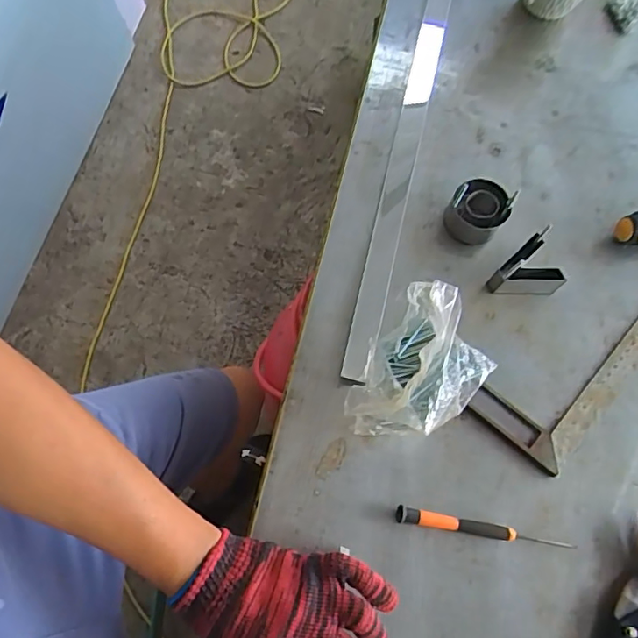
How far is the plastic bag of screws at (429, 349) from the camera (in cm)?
45.0
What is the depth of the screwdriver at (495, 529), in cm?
44.7
